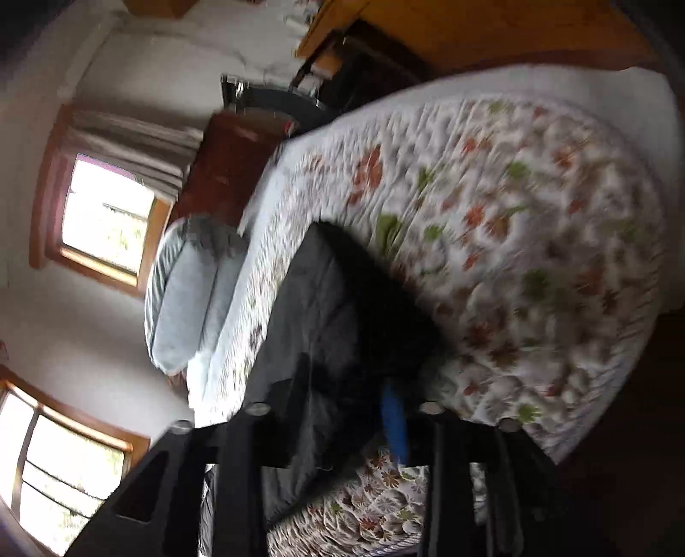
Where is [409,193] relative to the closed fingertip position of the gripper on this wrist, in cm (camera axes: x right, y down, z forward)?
(4.9, -10.9, 5.3)

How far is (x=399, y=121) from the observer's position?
0.771ft

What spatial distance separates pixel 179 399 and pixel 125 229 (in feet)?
5.39

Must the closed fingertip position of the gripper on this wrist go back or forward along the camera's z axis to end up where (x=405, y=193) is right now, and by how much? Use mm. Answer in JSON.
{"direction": "forward", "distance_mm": 58}

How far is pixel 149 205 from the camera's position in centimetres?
174.3

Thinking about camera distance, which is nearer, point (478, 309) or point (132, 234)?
point (478, 309)

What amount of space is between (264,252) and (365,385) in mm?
632

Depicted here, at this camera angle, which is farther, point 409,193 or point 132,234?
point 132,234

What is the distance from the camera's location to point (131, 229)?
1.78 m

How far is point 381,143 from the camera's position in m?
0.25

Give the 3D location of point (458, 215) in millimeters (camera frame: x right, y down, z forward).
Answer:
(66, -43, 135)

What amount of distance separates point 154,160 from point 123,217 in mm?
768

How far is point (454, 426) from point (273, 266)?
0.49 m

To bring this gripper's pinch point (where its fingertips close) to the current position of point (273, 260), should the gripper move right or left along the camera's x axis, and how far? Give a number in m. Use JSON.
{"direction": "left", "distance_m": 0.145}

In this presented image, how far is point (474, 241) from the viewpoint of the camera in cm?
12.1

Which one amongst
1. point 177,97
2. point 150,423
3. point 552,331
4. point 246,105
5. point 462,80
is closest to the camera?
point 552,331

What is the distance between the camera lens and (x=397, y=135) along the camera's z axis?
0.23 m

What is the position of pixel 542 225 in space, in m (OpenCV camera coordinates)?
(0.089, -0.029, 0.089)

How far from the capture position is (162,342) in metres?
1.07

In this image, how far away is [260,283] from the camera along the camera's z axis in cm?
59.2

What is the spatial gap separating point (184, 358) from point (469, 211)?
1384 mm

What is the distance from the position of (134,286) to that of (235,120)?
1.70 metres

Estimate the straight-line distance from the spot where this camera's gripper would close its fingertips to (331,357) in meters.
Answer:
0.009

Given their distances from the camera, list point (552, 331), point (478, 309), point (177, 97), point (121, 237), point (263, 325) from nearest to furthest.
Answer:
point (552, 331) < point (478, 309) < point (263, 325) < point (177, 97) < point (121, 237)

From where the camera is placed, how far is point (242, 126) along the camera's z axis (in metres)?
1.56

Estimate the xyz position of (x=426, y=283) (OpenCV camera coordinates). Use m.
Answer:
(0.047, -0.004, 0.143)

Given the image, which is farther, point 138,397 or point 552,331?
point 138,397
